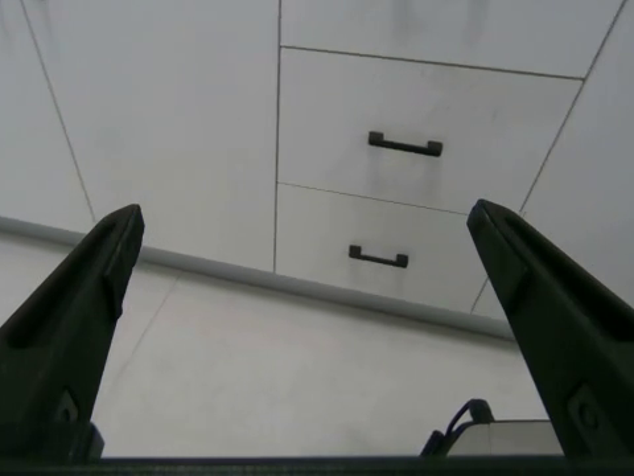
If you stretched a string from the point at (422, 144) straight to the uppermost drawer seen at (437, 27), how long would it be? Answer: Approx. 15.4 centimetres.
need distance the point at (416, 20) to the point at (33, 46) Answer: Approx. 58.7 centimetres.
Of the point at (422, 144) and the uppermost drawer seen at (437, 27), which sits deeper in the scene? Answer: The point at (422, 144).
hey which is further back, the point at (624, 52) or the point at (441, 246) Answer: The point at (441, 246).
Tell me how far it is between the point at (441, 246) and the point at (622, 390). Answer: Approx. 67.4 centimetres.
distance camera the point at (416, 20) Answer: Approx. 53.7 centimetres.
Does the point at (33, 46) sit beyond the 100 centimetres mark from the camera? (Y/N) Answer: N.
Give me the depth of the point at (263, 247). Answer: Approx. 81.4 centimetres.
